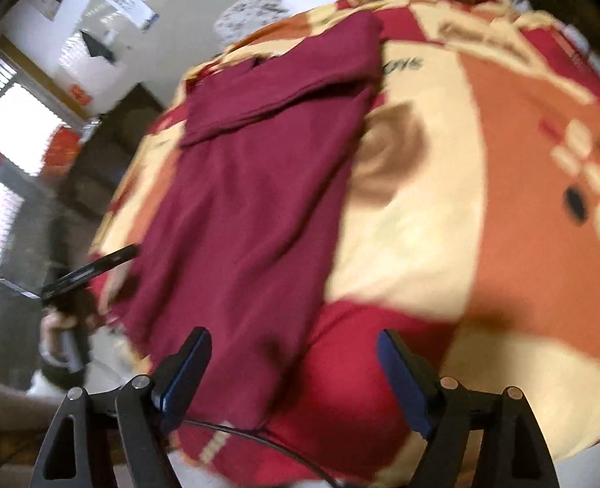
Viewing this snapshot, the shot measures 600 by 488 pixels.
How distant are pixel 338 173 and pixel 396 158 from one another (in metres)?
0.053

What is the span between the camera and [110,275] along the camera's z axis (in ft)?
1.206

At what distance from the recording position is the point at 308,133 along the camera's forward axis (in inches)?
9.76

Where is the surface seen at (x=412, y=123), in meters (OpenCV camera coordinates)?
(0.105, -0.115, 0.202)

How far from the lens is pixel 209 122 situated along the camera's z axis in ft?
1.230

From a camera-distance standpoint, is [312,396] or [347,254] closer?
[312,396]

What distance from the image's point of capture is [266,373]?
157 millimetres

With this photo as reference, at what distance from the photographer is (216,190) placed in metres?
0.293

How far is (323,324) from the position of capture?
0.544ft

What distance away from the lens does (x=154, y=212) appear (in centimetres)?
39.4

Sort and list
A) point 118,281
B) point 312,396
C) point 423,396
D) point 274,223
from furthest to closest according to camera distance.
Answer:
point 118,281, point 274,223, point 312,396, point 423,396

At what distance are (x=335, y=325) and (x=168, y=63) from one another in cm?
193.3

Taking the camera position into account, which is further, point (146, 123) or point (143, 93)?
point (146, 123)

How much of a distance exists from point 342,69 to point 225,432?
36.2 cm

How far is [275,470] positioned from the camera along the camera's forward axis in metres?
0.129

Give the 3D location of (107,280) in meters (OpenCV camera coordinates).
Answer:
(-0.354, 0.060, 0.365)

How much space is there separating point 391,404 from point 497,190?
0.552ft

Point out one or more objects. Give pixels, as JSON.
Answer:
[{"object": "black cable", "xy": [257, 439]}]
